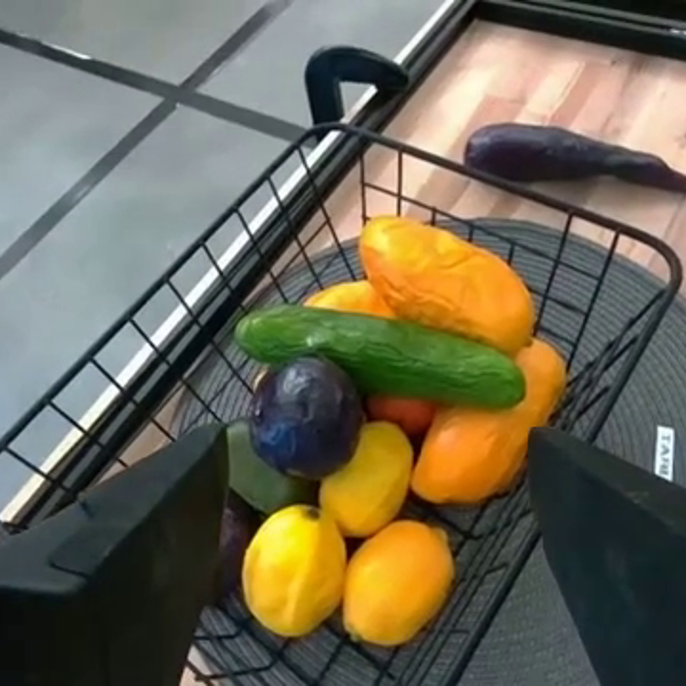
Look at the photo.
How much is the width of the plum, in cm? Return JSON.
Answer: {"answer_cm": 5.4}
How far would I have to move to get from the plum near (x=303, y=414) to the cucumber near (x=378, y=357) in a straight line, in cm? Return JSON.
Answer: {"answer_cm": 5.5}
